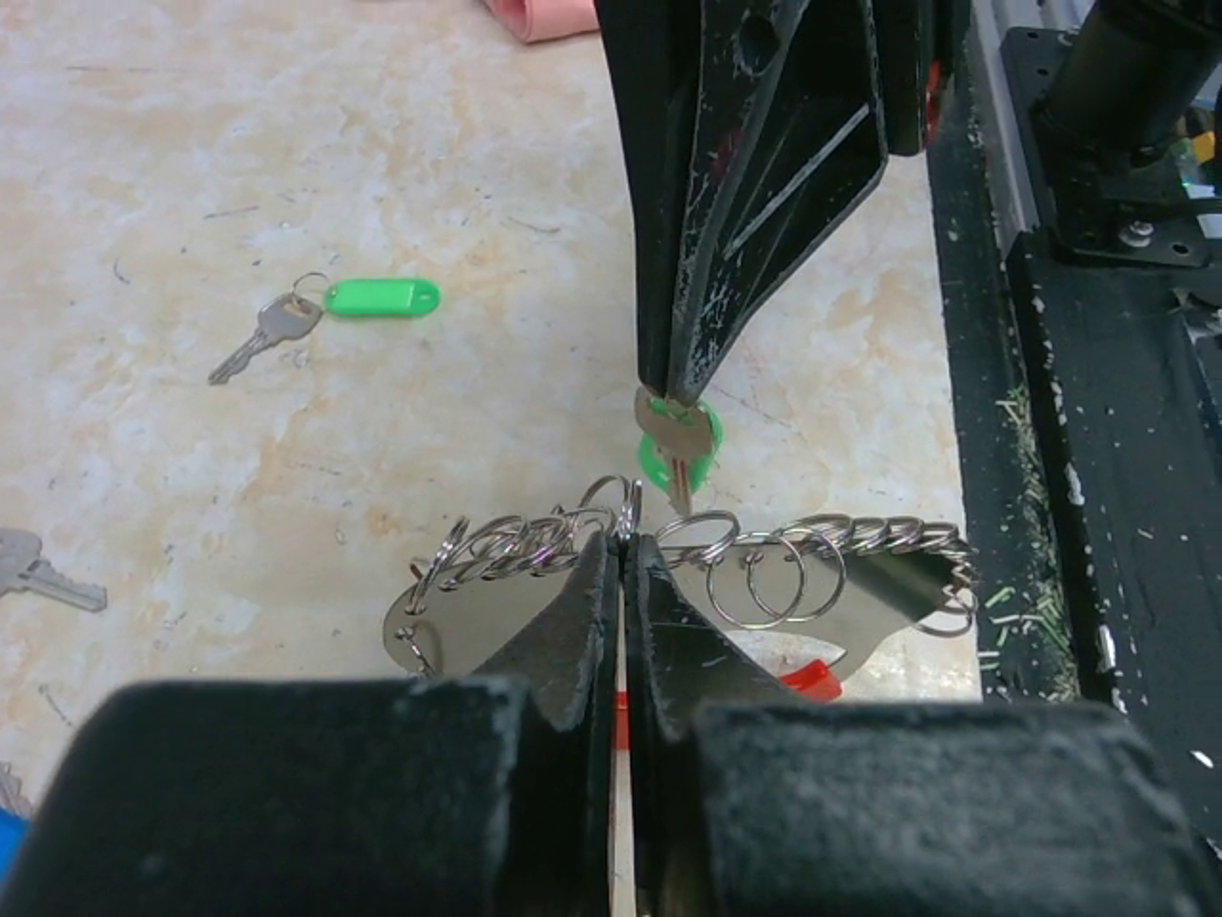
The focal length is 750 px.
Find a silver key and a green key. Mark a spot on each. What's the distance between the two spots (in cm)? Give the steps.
Silver key: pixel (291, 316), depth: about 31.5 cm
Green key: pixel (409, 297), depth: about 31.7 cm
Difference in the image plane: about 5.1 cm
Depth difference = 31.7 - 31.5 = 0.2 cm
Distance = sqrt(difference in the image plane^2 + depth difference^2) = sqrt(5.1^2 + 0.2^2) = 5.1 cm
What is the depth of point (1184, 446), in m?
0.289
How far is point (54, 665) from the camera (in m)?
0.233
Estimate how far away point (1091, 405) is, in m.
0.300
